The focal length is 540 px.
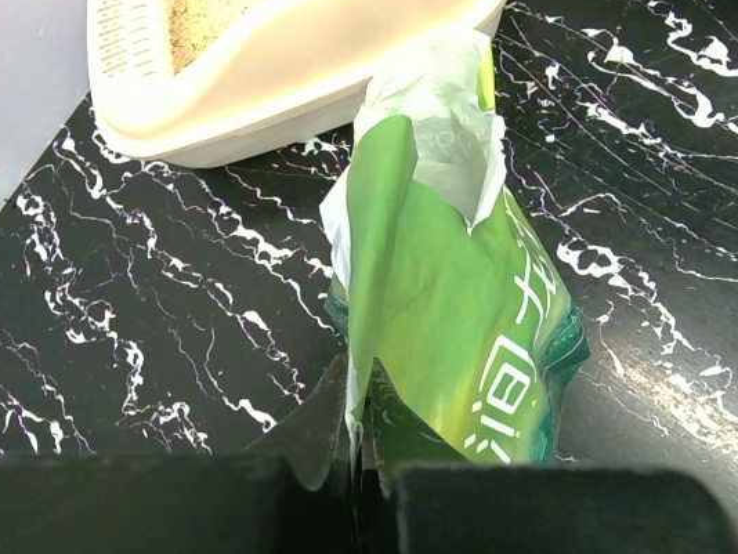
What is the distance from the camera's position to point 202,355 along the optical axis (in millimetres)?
457

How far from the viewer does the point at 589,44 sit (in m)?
0.417

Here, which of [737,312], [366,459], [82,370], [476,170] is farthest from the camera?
[82,370]

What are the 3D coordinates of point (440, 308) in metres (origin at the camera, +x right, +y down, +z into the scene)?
(0.021, 0.010, 0.160)

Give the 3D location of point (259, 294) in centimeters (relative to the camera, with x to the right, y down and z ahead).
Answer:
(-9.3, 1.5, 45.4)

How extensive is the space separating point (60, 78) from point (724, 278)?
624mm

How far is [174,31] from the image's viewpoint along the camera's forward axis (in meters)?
0.557

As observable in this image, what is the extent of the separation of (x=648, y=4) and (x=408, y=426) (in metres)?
0.439

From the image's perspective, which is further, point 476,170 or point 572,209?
point 572,209

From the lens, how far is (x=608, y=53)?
16.13 inches

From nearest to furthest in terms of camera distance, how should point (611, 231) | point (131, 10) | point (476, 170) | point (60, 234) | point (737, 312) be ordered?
point (476, 170) → point (737, 312) → point (611, 231) → point (131, 10) → point (60, 234)

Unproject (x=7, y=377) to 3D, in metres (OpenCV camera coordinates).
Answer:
(-0.359, 0.100, 0.523)

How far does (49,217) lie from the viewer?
0.558m

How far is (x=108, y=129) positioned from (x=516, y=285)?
38.1cm

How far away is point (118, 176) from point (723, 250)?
526mm

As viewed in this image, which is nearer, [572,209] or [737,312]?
[737,312]

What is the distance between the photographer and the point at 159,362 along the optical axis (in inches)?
18.49

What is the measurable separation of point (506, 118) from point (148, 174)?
34.0 cm

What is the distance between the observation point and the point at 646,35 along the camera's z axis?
404 millimetres

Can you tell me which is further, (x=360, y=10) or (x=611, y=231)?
(x=611, y=231)

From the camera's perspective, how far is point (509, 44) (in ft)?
1.435

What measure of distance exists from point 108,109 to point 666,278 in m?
0.436

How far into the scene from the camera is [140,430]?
18.07 inches
